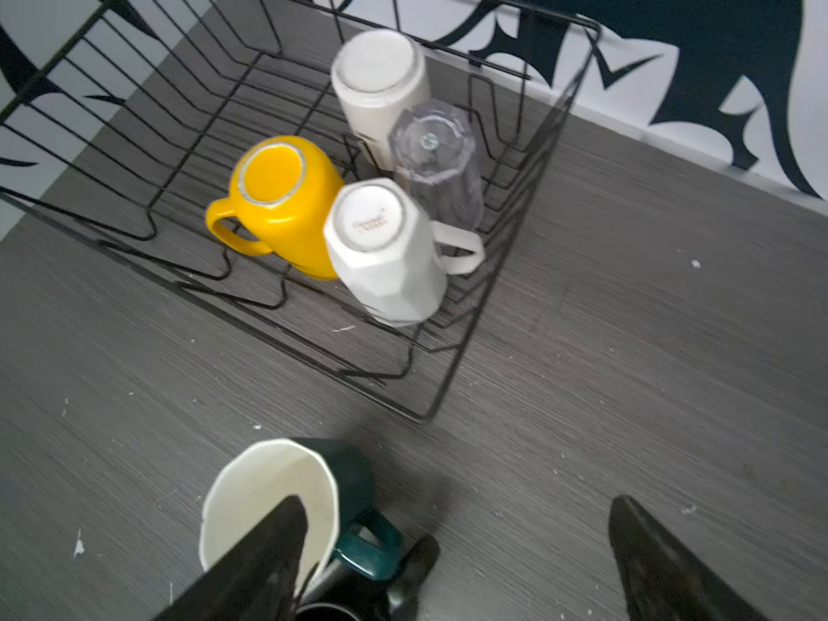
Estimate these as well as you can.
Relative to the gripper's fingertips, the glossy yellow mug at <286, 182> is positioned 126 mm to the left, 55 mm up and 194 mm forward.
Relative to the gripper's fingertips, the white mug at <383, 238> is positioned 51 mm to the left, 30 mm up and 150 mm forward.
